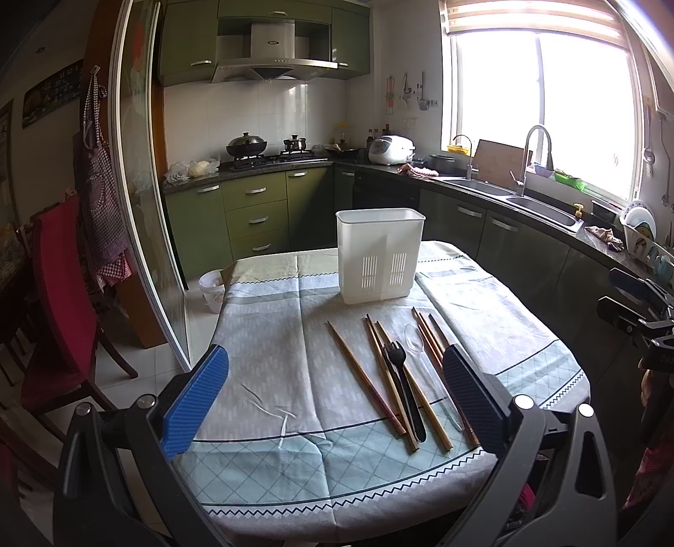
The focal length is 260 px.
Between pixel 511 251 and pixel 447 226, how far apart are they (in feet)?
1.180

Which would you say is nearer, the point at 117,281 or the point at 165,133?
the point at 117,281

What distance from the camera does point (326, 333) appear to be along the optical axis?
40.2cm

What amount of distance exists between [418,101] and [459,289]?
1779 millimetres

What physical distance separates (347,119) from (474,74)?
4.356 feet

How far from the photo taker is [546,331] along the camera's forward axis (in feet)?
1.212

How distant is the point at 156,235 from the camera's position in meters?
1.107

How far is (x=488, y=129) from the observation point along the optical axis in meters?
1.317

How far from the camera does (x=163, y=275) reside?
3.515 ft

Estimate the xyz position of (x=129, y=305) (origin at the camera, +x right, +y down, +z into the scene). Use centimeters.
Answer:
(-107.6, 15.8, 104.7)

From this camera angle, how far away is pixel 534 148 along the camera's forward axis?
105.8cm

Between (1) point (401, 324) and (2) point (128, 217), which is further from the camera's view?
(2) point (128, 217)

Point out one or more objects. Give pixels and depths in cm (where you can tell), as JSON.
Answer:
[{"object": "small white bin", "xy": [212, 288], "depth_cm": 143.8}, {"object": "clothed table", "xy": [269, 349], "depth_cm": 37.0}, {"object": "black plastic fork", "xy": [400, 378], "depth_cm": 32.0}, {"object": "white slotted utensil holder", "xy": [380, 254], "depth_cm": 41.8}, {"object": "clear plastic spoon", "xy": [415, 342]}, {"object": "red chair", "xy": [55, 303]}]

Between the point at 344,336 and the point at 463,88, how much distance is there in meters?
1.943

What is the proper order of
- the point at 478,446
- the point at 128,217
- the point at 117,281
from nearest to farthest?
the point at 478,446
the point at 128,217
the point at 117,281

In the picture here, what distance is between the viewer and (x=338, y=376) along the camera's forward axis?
33.0 centimetres

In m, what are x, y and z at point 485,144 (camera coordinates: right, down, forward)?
(0.957, -0.837, 1.291)

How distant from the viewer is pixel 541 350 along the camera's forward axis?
0.334 metres
